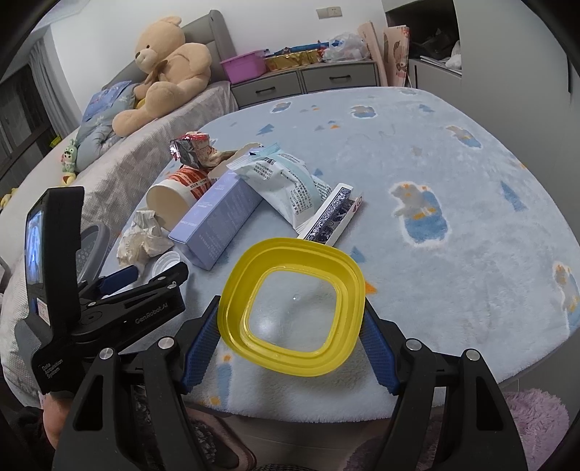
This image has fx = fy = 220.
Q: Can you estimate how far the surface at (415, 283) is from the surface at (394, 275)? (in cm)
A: 1.8
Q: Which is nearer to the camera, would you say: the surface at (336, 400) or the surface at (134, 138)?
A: surface at (336, 400)
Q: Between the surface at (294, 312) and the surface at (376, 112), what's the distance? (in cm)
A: 40.2
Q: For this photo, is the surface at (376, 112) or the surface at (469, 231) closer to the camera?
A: surface at (469, 231)
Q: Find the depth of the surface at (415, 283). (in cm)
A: 14.6
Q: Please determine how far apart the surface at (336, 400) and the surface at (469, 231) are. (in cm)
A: 18.0
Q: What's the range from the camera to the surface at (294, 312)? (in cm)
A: 15.8
